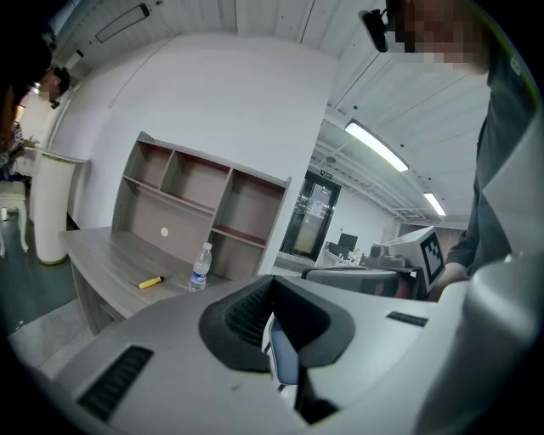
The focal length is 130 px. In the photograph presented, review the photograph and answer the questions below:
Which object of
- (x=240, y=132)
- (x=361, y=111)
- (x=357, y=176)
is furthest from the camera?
(x=357, y=176)

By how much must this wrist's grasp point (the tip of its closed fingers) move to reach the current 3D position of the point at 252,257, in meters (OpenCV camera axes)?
(-0.100, 0.155, 0.503)

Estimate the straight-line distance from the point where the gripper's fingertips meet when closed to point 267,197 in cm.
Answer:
52.0

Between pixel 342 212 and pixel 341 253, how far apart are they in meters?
1.155

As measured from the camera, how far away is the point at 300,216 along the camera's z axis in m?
3.114

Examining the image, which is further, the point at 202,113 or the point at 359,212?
the point at 359,212

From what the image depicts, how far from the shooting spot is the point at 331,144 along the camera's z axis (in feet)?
6.713

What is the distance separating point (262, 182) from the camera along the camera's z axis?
0.543m

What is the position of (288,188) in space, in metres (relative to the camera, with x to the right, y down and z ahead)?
(0.068, -0.107, 0.502)

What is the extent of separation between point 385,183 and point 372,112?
182.9 cm

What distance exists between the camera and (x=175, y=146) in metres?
0.452

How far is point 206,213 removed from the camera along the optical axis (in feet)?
1.880

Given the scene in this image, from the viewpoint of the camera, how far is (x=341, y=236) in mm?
2836

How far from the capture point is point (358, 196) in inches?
125.56

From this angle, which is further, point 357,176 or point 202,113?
point 357,176

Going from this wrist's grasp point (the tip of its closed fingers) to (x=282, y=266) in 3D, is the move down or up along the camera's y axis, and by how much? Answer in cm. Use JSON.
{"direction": "down", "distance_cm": 111.4}

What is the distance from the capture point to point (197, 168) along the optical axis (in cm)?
56.1

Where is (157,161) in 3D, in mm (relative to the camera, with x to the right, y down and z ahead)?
(-603, -287, 518)

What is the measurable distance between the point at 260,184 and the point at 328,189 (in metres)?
3.034

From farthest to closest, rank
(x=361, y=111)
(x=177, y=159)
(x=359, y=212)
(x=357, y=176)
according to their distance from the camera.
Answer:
(x=359, y=212)
(x=357, y=176)
(x=361, y=111)
(x=177, y=159)

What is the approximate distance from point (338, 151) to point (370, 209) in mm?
2293

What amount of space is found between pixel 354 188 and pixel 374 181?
2.018ft

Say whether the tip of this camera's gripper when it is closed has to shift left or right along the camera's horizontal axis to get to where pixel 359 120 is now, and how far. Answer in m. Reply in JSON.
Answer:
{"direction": "right", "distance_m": 1.162}

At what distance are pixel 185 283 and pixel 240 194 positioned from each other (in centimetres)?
45.7

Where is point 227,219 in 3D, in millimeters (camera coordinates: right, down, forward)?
(-209, 22, 591)

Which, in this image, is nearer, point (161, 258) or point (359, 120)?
point (161, 258)

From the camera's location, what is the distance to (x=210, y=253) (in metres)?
0.428
